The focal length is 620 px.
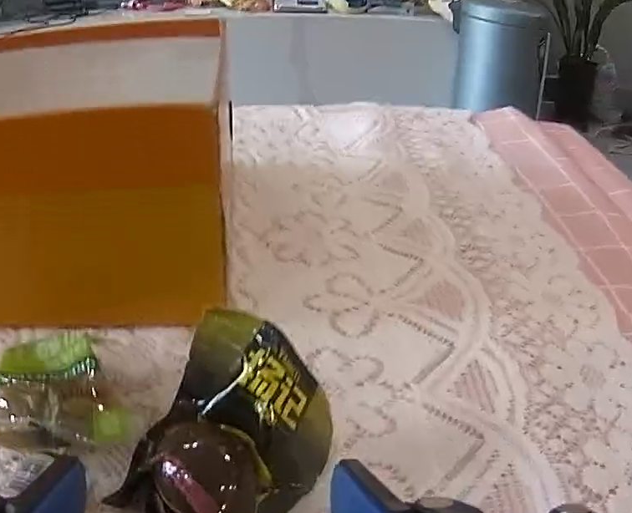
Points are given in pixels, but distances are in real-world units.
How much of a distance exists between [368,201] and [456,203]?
0.065m

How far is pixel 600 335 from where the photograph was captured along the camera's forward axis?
1.084 ft

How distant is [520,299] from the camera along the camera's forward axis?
0.352 metres

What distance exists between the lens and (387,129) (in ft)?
1.847

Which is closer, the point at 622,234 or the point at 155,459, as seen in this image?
the point at 155,459

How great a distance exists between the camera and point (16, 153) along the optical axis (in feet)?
0.833

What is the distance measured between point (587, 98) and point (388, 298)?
6.038ft

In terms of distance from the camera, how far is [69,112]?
24.9 cm

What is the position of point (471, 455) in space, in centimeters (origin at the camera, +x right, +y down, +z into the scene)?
(6.9, 8.3, 25.4)

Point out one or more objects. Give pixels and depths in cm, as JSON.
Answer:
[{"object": "dark olive packet", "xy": [242, 434], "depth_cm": 22.2}]

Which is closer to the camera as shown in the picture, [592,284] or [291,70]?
[592,284]

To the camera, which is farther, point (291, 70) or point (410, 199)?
point (291, 70)

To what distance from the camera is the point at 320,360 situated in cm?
30.2

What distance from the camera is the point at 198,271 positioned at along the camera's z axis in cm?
29.8

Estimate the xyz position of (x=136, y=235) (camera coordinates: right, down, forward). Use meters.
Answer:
(-0.083, -0.011, 0.283)

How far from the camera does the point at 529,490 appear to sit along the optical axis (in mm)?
238

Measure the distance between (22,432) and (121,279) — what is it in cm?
10.0

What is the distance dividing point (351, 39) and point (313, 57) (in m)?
0.118
